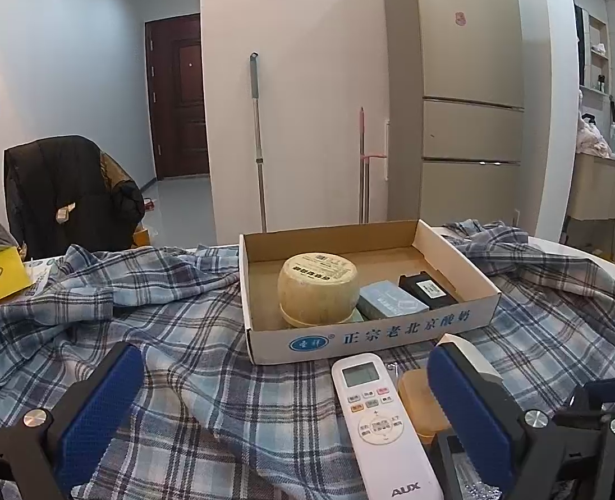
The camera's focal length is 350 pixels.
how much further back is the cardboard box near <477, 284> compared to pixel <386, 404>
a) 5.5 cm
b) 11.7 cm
b

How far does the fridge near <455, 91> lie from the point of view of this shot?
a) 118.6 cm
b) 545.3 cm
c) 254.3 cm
a

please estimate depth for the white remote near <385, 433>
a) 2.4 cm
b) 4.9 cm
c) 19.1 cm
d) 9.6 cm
c

